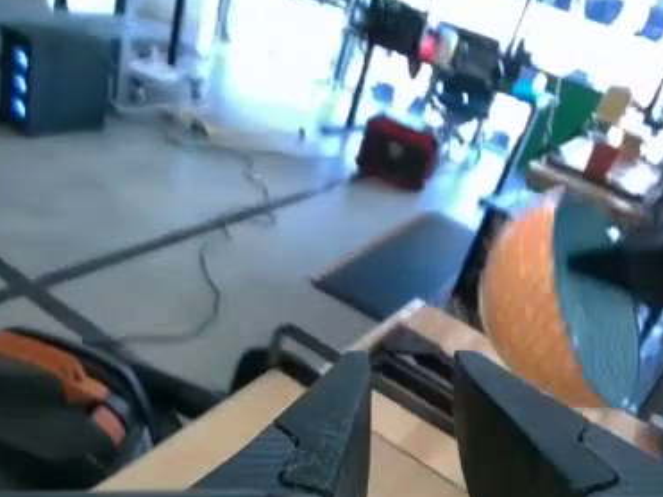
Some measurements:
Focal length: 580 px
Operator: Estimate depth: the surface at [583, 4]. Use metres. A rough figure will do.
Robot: 3.4 metres
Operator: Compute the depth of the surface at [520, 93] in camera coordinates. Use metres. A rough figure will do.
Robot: 3.6 metres
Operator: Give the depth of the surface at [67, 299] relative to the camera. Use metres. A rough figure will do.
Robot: 1.8 metres
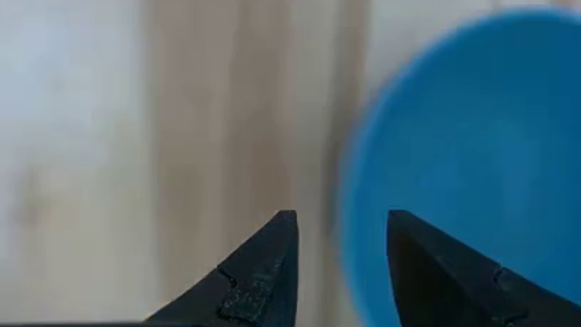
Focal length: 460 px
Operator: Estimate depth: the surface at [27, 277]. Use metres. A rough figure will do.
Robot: 0.2 metres
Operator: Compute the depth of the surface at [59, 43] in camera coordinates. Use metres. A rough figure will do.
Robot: 0.2 metres
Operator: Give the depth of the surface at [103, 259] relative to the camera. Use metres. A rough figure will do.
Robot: 0.2 metres
